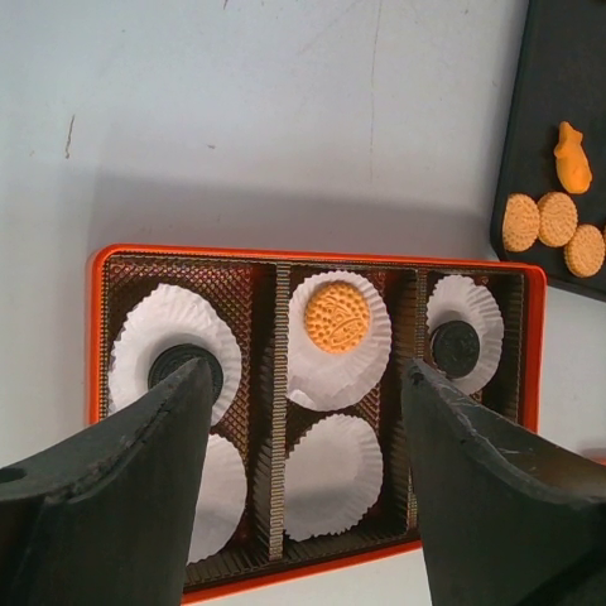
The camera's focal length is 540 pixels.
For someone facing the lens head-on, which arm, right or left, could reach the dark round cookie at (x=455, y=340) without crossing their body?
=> left
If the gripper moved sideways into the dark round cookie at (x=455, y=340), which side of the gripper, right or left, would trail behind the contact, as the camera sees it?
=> left
